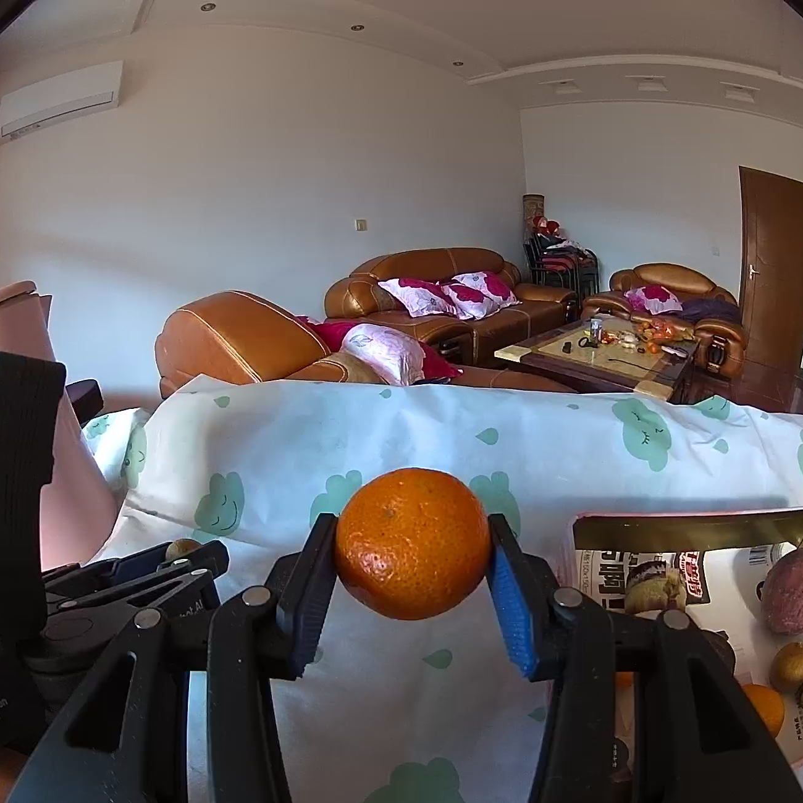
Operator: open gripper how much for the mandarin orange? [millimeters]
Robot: approx. 42 millimeters
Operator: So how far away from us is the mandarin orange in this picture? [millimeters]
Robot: approx. 91 millimeters
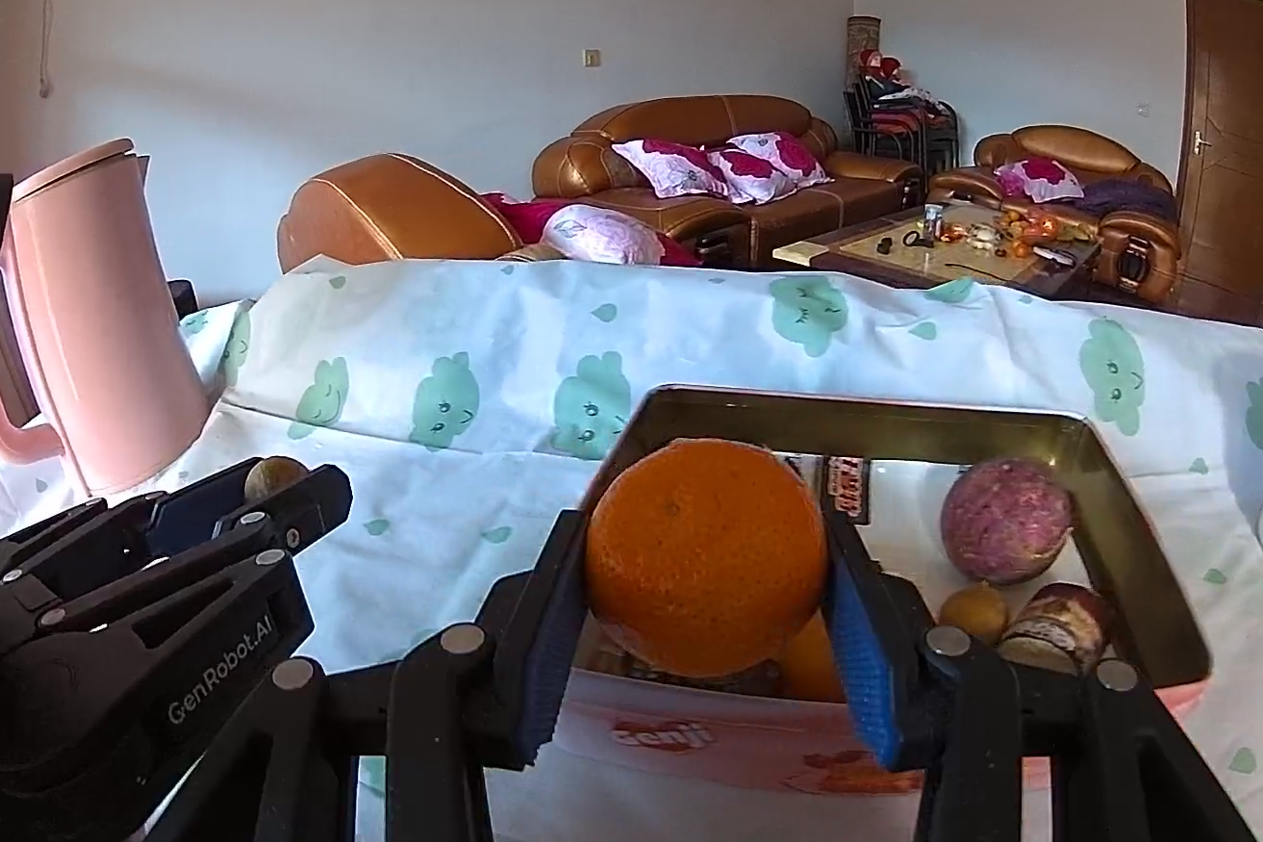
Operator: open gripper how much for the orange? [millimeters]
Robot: approx. 42 millimeters
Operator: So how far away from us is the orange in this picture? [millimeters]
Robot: approx. 93 millimeters
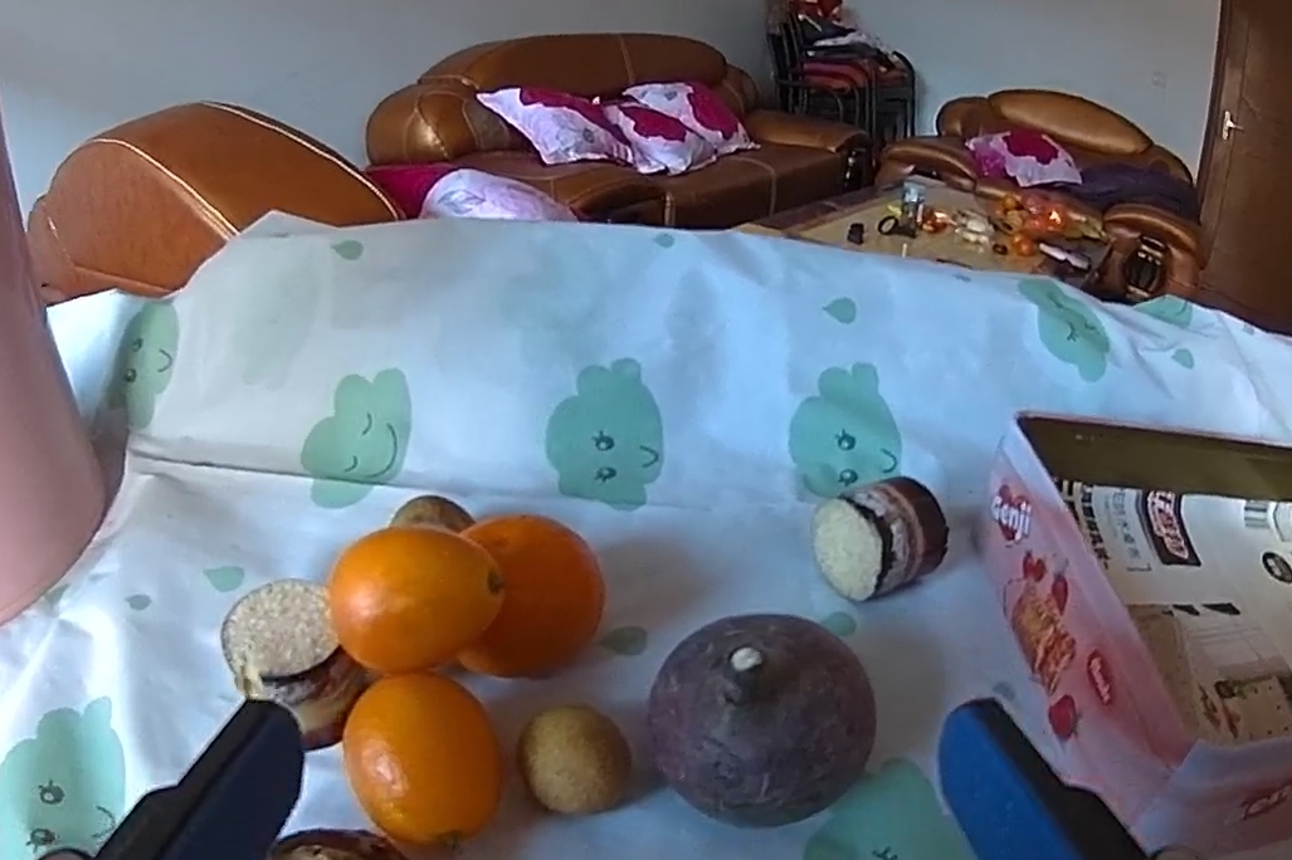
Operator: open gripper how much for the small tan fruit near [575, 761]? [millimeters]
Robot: approx. 24 millimeters
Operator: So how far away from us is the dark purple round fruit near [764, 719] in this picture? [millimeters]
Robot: approx. 144 millimeters
